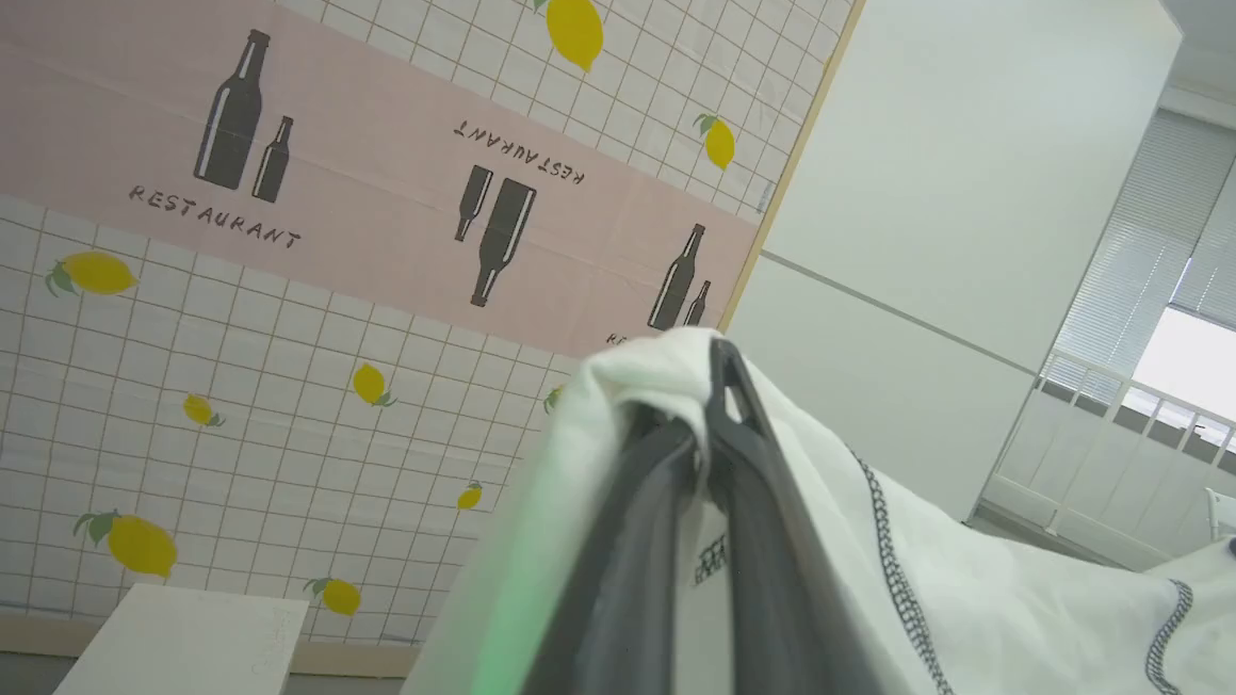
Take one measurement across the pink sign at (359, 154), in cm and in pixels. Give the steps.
Real size ≈ 30.2 cm
Opposite edges: (318, 284), (390, 57)
Size in pixels = √((390 − 318)² + (284 − 57)²) = 238 px
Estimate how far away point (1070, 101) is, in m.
1.085
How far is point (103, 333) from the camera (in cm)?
59.5
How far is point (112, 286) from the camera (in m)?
0.587
